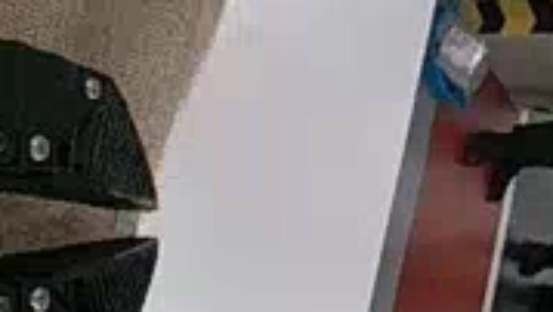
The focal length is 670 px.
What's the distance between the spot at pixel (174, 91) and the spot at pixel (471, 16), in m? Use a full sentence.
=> Measured point to point, the spot at pixel (174, 91) and the spot at pixel (471, 16) are 2.26 meters apart.
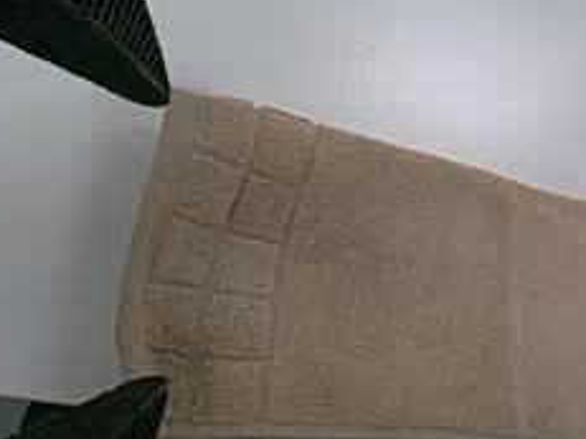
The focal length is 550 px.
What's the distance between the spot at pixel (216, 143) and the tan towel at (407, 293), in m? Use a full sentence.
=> Measured point to point, the spot at pixel (216, 143) and the tan towel at (407, 293) are 0.12 meters apart.
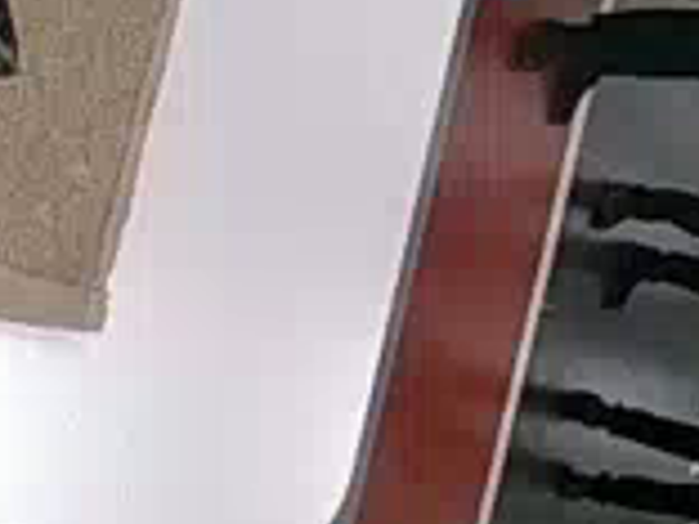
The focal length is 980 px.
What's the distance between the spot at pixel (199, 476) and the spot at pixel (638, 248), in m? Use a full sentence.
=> Measured point to point, the spot at pixel (199, 476) and the spot at pixel (638, 248) are 3.66 meters apart.
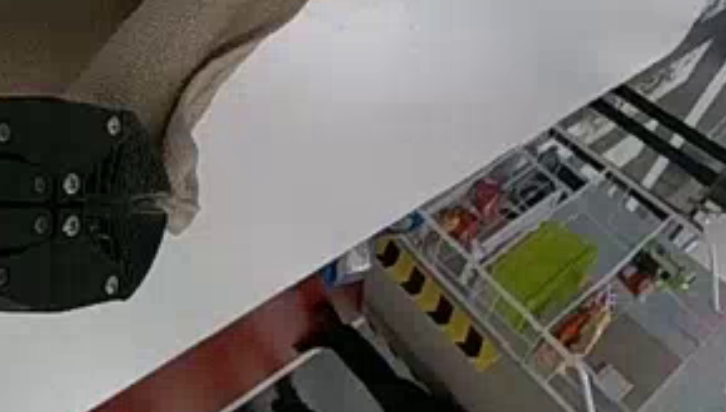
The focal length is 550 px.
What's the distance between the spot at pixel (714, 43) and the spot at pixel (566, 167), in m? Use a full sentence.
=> Measured point to point, the spot at pixel (714, 43) and the spot at pixel (566, 167) are 3.04 meters apart.
